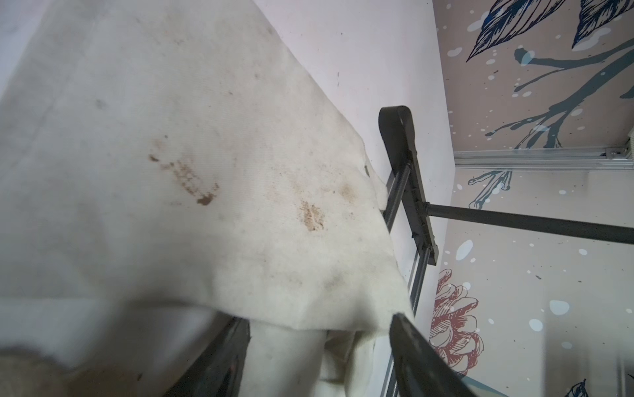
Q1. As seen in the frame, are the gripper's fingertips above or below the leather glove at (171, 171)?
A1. below

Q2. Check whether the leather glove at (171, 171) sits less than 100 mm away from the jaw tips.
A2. yes

